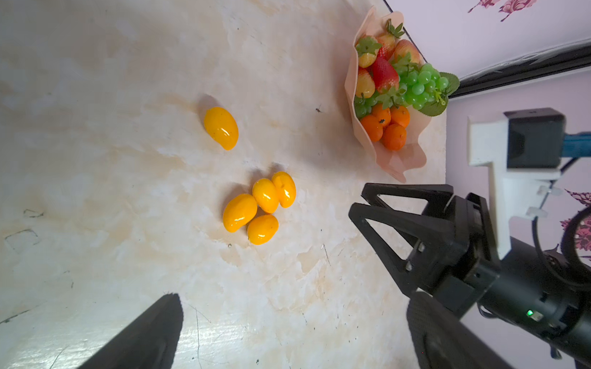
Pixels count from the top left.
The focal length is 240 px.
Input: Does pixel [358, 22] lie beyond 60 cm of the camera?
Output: No.
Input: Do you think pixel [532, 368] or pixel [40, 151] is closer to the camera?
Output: Pixel [40, 151].
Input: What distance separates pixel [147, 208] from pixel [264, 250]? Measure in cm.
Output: About 12.7 cm.
